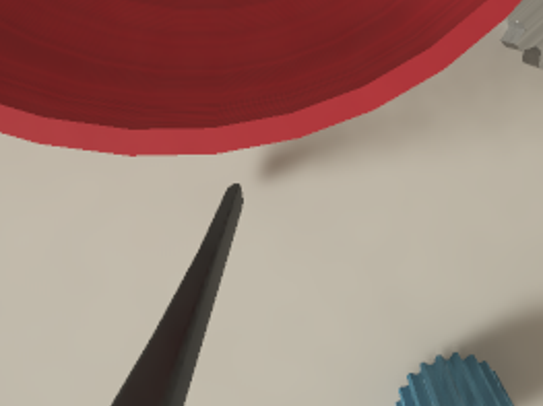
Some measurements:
Is pixel (246, 1) or pixel (29, 149) the nearer one? Pixel (246, 1) sits closer.
What's the camera depth reading for pixel (120, 19)? Around 8.2 cm.
what depth is pixel (271, 5) at Somewhere near 8.3 cm.
Find the real distance, not the image one, between pixel (246, 1) and pixel (29, 149). Approximately 4.8 cm.
